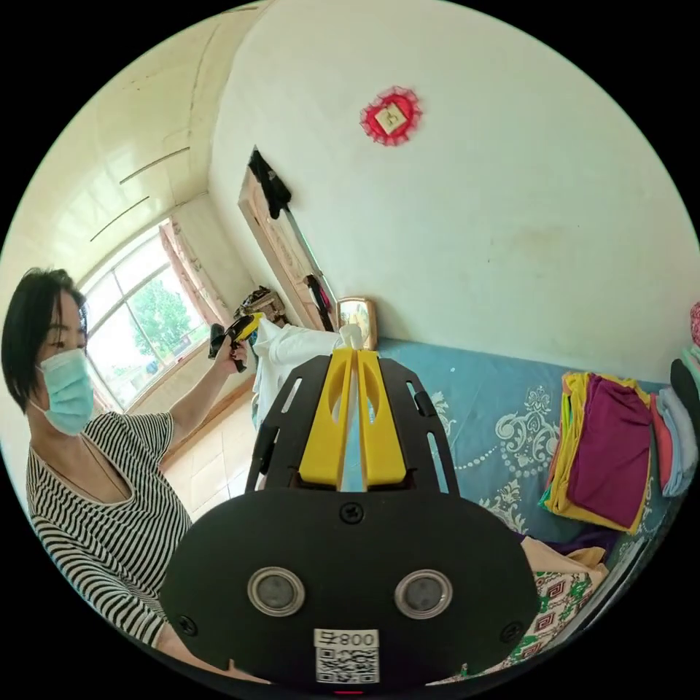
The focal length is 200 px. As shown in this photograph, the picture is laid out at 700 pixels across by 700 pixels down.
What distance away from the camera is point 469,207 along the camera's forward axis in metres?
0.510

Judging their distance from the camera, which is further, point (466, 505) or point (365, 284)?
point (365, 284)

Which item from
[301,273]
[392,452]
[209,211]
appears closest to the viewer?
[392,452]

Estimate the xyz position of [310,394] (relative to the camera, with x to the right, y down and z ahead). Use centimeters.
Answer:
(-1.8, 1.6, 8.5)

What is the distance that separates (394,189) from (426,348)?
77.4 cm

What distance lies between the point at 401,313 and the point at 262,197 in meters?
1.609

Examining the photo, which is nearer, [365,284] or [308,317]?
[365,284]

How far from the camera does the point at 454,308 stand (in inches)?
32.43

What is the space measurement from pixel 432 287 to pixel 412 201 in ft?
1.242

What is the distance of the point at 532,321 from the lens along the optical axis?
0.569 meters

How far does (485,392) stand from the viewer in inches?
25.95

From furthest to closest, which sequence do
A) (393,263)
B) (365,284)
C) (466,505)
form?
1. (365,284)
2. (393,263)
3. (466,505)

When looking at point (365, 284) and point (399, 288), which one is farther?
point (365, 284)

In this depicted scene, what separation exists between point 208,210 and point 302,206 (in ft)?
8.834

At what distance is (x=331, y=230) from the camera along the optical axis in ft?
3.536

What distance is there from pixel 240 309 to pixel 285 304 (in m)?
0.630

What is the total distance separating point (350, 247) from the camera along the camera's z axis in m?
1.062

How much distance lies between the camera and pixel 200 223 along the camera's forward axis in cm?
226.9

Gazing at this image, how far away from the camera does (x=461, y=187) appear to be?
47.7 cm

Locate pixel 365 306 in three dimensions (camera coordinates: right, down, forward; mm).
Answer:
(79, -303, 1203)

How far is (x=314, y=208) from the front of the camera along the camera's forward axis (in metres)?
1.038

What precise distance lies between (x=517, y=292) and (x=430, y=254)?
14.71 inches

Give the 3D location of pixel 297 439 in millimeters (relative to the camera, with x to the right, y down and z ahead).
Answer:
(-20, 29, 68)
